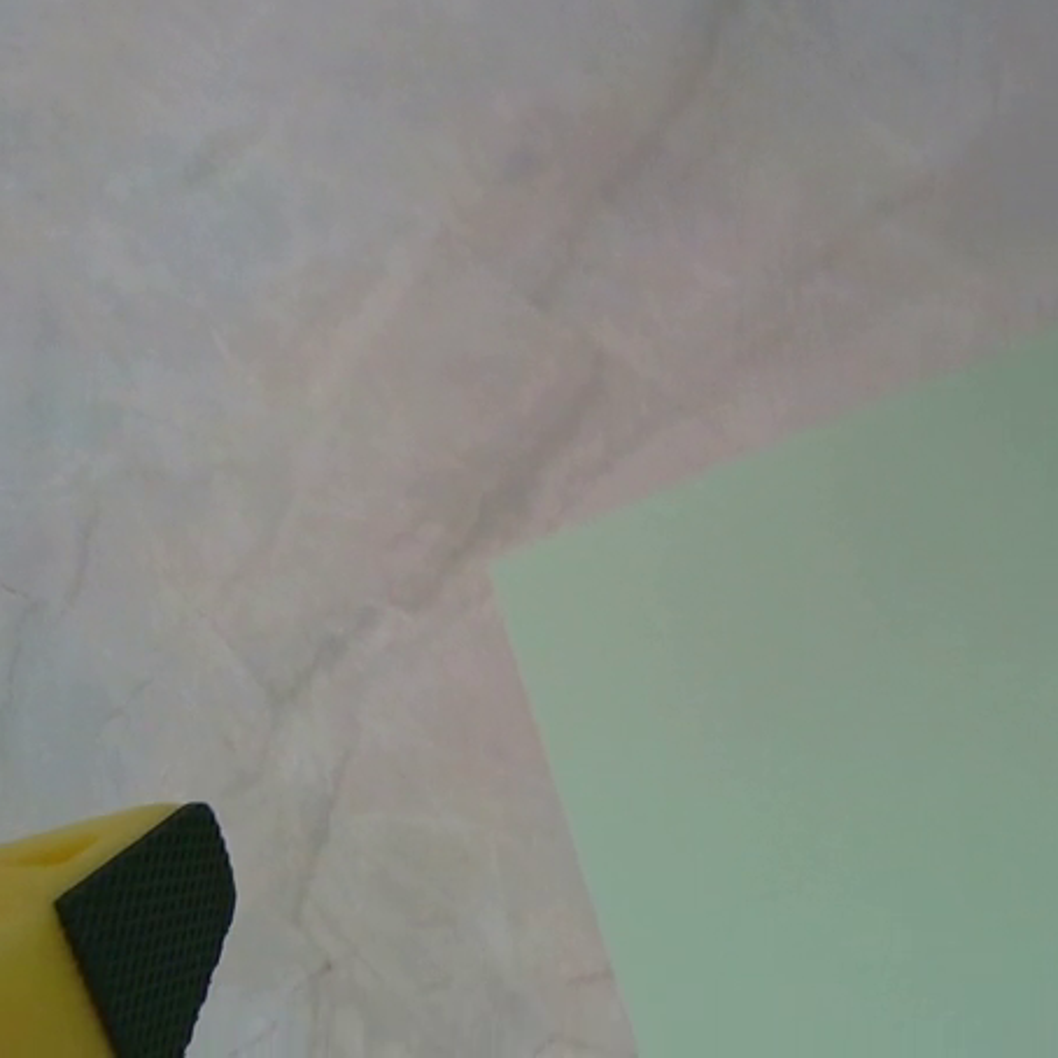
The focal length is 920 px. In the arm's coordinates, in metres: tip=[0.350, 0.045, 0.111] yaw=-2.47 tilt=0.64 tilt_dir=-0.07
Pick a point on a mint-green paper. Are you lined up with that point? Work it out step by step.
Mint-green paper: pixel (861, 686)
Spot straight below the gripper: (919, 656)
Error right in the picture ≈ -0.012 m
Error up in the picture ≈ -0.007 m
Picture right, in the arm's axes = (cos(yaw), sin(yaw)) = (cos(-2.47), sin(-2.47)) = (-0.783, -0.622)
Picture up, in the arm's axes = (-sin(yaw), cos(yaw)) = (0.622, -0.783)
Move = error right × picture right + error up × picture up = -0.012 × (-0.783, -0.622) + (-0.007) × (0.622, -0.783) = (0.005, 0.013) m
Goal = tip + move = (0.350, 0.045) + (0.005, 0.013) = (0.355, 0.058) m
Distance to move = √(0.005² + 0.013²) = 0.014 m
Lined up (within 0.02 m)? 0.014 < 0.02, so yes
